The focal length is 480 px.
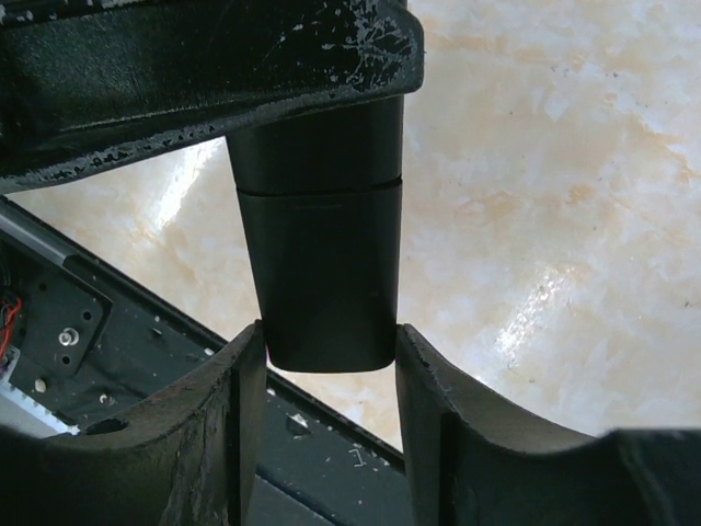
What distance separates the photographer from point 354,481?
338mm

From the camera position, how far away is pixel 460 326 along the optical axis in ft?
1.032

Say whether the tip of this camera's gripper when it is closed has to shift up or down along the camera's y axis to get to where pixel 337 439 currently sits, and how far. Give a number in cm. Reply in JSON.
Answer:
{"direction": "down", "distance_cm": 10.4}

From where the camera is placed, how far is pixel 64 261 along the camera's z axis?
1.129ft

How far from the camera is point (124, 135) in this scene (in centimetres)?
7.8

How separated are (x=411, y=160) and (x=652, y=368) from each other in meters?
0.203

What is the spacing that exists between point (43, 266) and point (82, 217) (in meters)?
0.046

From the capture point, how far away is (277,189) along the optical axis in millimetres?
109

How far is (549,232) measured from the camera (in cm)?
29.9

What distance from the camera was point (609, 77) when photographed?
28.2 cm

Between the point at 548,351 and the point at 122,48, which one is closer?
the point at 122,48

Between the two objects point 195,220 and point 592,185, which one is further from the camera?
point 195,220

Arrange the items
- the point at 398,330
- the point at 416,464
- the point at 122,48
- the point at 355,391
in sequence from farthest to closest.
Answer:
the point at 355,391 → the point at 398,330 → the point at 416,464 → the point at 122,48

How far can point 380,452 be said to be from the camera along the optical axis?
0.337 meters

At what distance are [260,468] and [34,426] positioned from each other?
0.614 feet

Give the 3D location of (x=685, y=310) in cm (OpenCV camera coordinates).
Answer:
(20.8, 3.0, 29.4)

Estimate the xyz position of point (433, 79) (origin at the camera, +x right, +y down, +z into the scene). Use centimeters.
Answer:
(5.1, -11.4, 29.5)

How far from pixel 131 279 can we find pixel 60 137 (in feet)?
0.947

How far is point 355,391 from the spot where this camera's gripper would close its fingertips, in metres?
0.194

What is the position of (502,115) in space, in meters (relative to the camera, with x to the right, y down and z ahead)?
(0.093, -0.091, 0.292)

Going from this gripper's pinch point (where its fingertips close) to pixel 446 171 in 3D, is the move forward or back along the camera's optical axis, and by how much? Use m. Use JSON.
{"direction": "forward", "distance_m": 0.153}

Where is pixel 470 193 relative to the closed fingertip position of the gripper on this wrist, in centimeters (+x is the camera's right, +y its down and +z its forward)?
(8.2, -6.6, 15.3)

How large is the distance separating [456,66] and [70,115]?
0.853 feet

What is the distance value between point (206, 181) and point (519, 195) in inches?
8.14

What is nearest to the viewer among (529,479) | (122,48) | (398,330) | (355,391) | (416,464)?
(529,479)

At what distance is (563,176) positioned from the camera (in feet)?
0.961

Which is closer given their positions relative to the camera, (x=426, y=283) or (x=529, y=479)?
(x=529, y=479)
